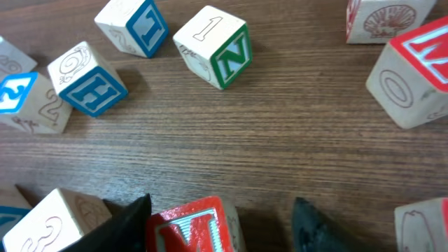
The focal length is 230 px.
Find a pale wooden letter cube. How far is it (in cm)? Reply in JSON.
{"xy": [408, 78], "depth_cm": 9.1}
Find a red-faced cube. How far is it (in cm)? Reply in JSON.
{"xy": [197, 227], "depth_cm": 7.4}
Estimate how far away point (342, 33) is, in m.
0.140
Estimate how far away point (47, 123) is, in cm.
14.7
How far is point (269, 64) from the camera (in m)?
0.142
